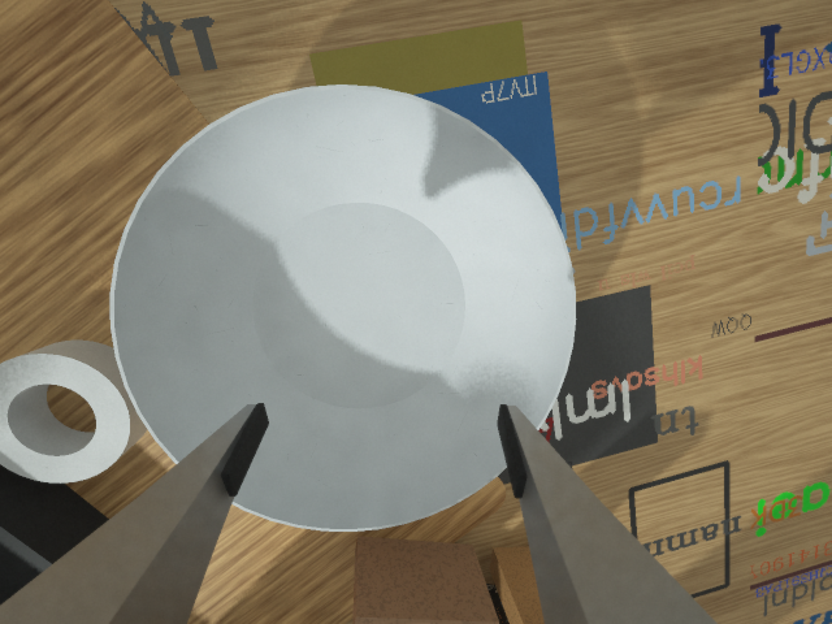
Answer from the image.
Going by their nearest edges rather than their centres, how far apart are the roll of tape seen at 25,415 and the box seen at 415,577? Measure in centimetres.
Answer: approx. 12 centimeters
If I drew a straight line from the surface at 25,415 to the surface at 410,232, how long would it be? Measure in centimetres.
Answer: approx. 18 centimeters
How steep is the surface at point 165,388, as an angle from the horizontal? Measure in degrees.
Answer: approx. 71 deg
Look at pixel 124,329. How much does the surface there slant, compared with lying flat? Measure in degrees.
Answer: approx. 87 deg
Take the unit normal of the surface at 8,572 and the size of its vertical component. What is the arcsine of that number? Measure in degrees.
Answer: approx. 90 deg
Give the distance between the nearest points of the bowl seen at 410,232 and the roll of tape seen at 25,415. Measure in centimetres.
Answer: approx. 3 centimeters
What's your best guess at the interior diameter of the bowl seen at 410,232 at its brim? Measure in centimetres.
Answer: approx. 16 centimeters
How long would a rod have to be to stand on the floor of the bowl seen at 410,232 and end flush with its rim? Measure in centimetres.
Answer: approx. 4 centimeters
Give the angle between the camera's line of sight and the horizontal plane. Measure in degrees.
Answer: approx. 76 deg
